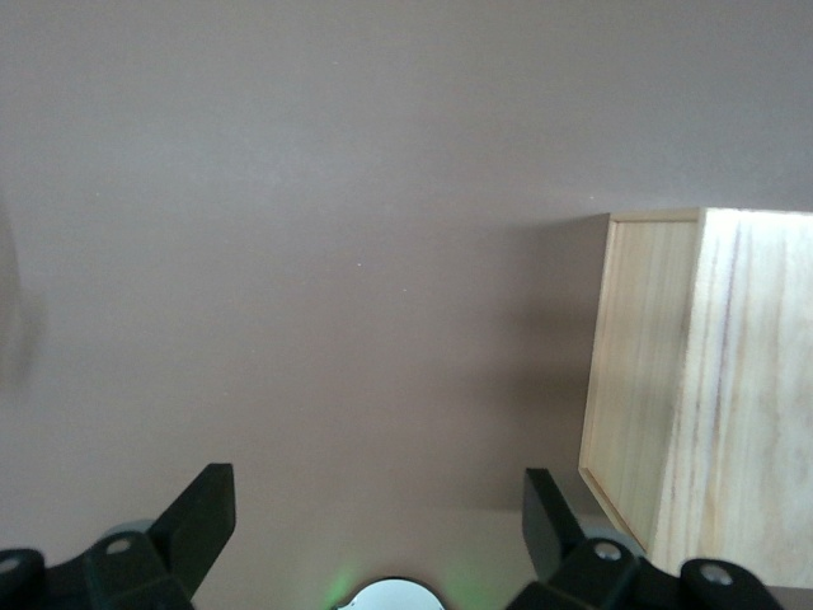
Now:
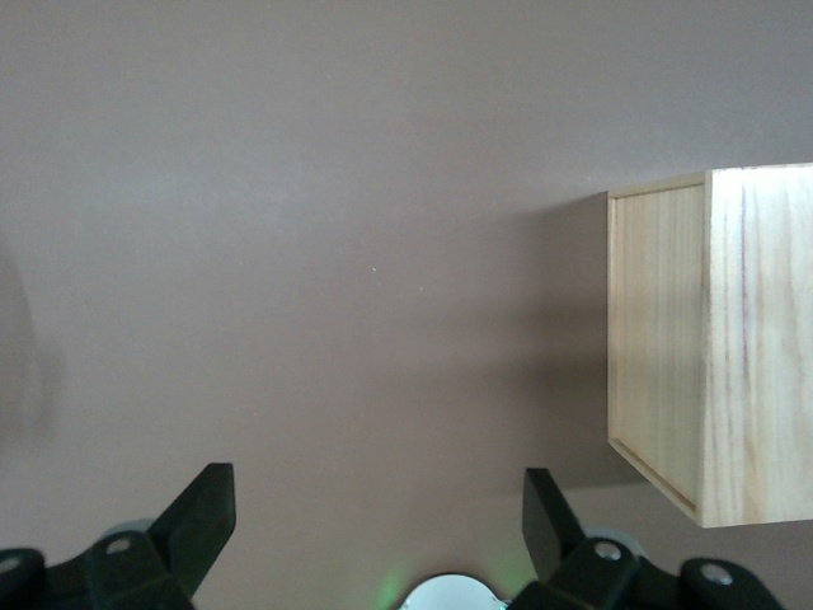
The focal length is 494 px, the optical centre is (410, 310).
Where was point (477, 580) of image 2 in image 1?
[424, 587]
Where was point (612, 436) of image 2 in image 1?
[583, 465]
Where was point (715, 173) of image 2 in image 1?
[710, 212]
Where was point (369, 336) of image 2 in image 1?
[347, 331]
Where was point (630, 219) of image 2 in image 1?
[627, 245]
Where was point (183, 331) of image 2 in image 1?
[164, 302]
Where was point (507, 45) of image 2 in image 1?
[523, 49]
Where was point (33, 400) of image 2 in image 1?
[13, 352]
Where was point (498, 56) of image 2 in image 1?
[513, 60]
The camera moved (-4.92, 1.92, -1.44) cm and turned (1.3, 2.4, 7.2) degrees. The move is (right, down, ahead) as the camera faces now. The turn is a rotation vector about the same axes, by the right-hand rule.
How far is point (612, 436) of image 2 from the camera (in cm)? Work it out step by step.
In image 1: (583, 465)
Lens distortion: small
Corrected for the turn = (583, 465) rotated by (-1.3, -2.4, -7.2) degrees = (580, 454)
Parallax in x = 580 − 612 = -32 px
Pixels from centre = 580 − 410 = 170 px
Depth = (focal length × move right − pixels from centre × move ahead) ÷ parallax = (494 × (-4.92) − 170 × (-1.44)) ÷ (-32) = (-2430.48 − (-244.8)) ÷ (-32) = -2185.68 ÷ (-32) = 68.3 cm
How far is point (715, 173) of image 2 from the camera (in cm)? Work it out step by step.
In image 1: (710, 212)
Lens distortion: small
Corrected for the turn = (710, 212) rotated by (-1.3, -2.4, -7.2) degrees = (668, 191)
Parallax in x = 668 − 715 = -47 px
Pixels from centre = 668 − 410 = 258 px
Depth = (focal length × move right − pixels from centre × move ahead) ÷ parallax = (494 × (-4.92) − 258 × (-1.44)) ÷ (-47) = (-2430.48 − (-371.52)) ÷ (-47) = -2058.96 ÷ (-47) = 43.8 cm
